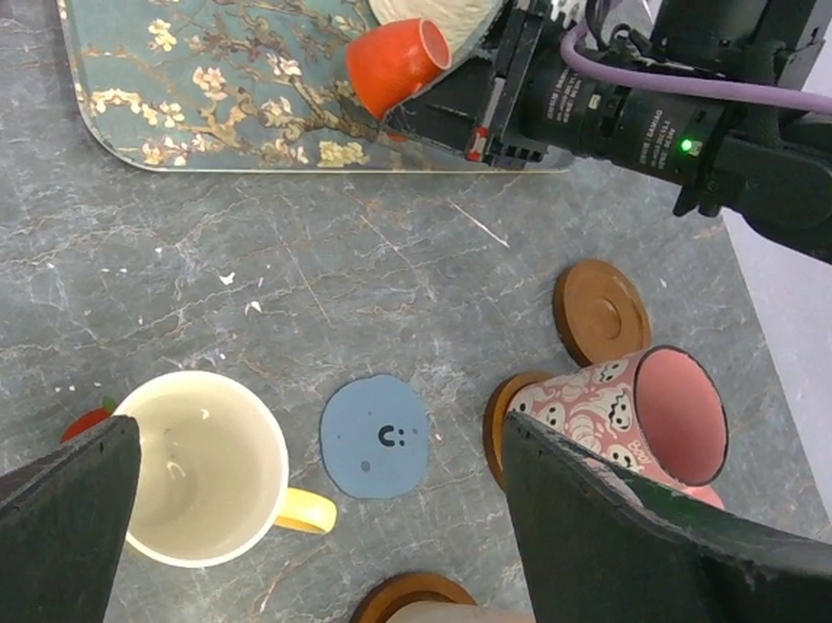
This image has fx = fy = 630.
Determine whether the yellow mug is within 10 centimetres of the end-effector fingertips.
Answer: no
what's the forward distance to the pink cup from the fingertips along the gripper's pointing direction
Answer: 14.0 centimetres
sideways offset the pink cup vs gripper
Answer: 19.9 centimetres to the right
